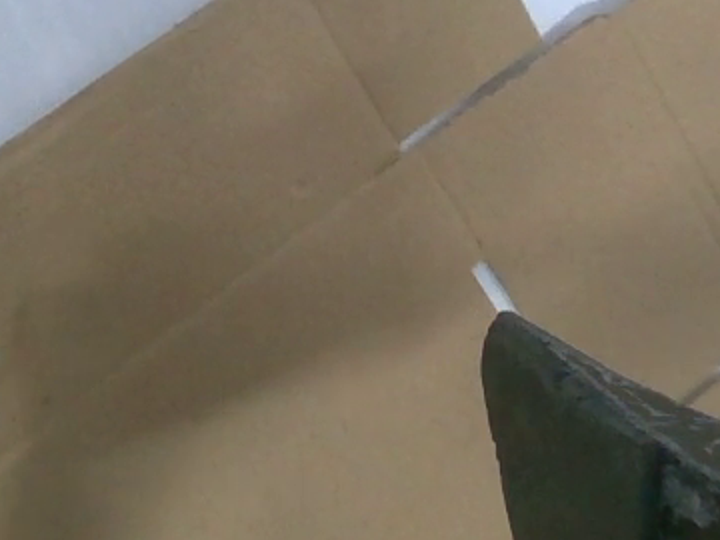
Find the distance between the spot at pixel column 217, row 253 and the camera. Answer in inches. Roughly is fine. Approximately 7 inches.
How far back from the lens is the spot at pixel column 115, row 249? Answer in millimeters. Approximately 160 millimeters.
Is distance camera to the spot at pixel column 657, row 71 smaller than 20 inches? Yep.
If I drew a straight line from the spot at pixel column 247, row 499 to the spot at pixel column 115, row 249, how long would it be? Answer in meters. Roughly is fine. Approximately 0.06 meters.
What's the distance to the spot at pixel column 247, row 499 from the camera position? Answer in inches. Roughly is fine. Approximately 7 inches.
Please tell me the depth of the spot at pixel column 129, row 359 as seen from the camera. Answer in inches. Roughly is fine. Approximately 6 inches.
